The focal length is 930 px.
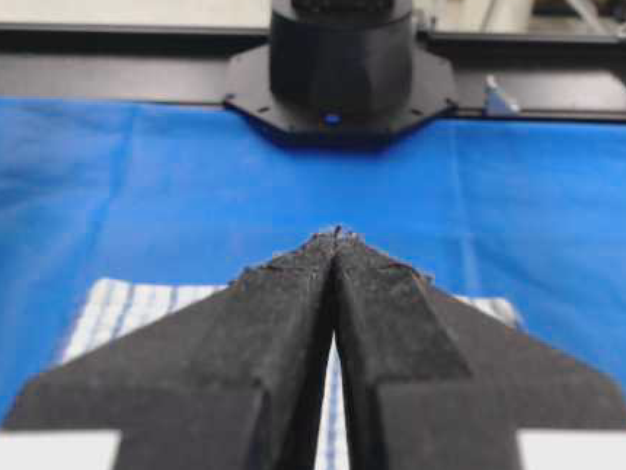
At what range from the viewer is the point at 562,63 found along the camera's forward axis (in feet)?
3.01

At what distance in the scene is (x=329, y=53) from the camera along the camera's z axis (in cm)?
72.8

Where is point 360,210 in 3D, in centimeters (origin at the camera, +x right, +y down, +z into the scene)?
(3.4, -1.8, 67.5)

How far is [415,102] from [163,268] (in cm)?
28.6

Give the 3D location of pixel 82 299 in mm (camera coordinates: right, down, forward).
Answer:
(-144, 40, 580)

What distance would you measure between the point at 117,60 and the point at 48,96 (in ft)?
0.31

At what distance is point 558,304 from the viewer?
58.0 cm

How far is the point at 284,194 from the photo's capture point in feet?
2.27

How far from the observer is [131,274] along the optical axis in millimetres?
604

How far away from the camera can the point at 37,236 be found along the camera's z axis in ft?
2.10

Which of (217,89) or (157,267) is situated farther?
(217,89)

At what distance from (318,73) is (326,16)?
4.5 centimetres

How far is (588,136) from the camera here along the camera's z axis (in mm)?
772

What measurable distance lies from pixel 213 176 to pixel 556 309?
0.921ft

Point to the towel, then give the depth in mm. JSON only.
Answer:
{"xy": [124, 309], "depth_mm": 572}

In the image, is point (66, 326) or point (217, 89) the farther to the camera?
point (217, 89)

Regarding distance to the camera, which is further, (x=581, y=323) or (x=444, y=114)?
(x=444, y=114)

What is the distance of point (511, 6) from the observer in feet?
9.00
